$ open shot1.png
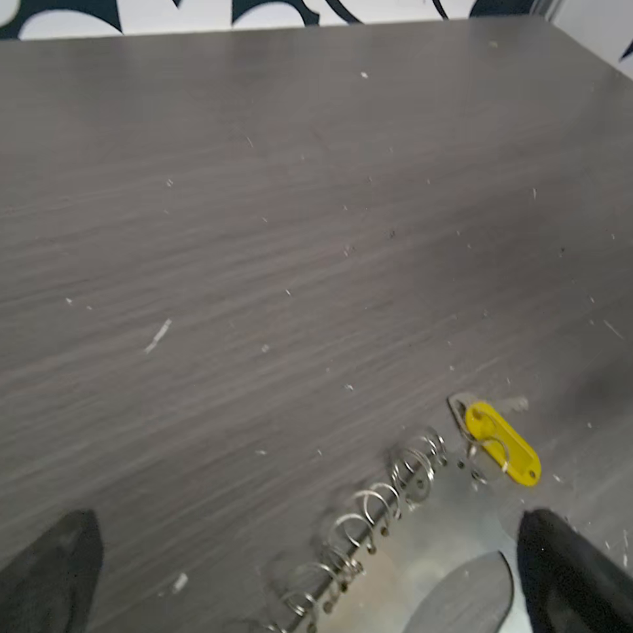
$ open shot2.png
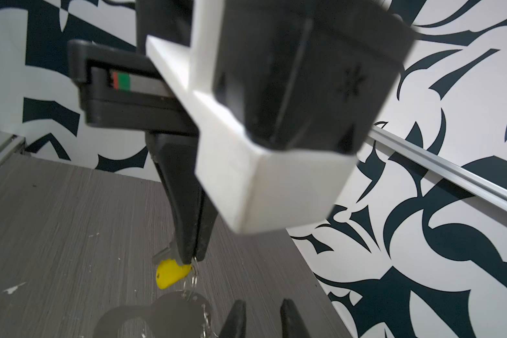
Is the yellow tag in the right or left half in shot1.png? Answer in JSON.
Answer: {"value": "right"}
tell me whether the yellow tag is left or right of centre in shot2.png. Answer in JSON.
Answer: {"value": "left"}
